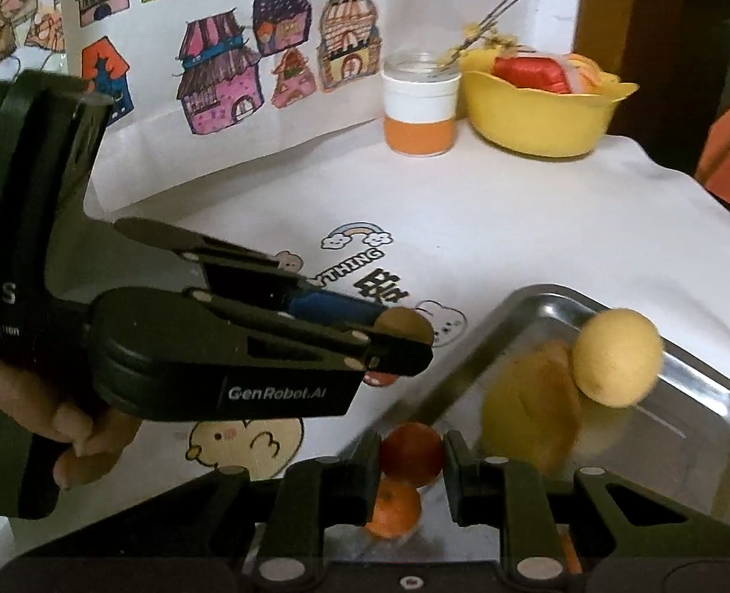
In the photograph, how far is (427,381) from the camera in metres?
0.255

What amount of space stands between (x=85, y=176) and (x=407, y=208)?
29.8 cm

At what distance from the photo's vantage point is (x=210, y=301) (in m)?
0.142

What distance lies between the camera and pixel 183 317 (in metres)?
0.124

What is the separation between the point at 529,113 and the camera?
400 mm

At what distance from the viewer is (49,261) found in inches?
3.97

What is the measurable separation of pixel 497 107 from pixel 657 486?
1.262 ft

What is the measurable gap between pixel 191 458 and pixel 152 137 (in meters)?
0.275

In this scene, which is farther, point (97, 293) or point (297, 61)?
point (297, 61)

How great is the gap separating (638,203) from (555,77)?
0.524 feet

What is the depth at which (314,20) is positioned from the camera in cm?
35.8

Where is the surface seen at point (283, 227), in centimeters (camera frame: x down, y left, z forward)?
(-6.2, 7.3, 38.5)

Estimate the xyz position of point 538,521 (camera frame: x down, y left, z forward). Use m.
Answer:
(0.038, -0.029, 0.064)

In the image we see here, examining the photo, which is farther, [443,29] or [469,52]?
[443,29]

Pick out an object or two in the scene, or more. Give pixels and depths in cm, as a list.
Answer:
- orange fruit (398, 514): 18.4 cm

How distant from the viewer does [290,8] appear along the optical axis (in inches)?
13.15

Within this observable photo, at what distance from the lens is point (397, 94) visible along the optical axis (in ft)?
1.380

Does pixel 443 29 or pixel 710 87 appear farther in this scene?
pixel 710 87
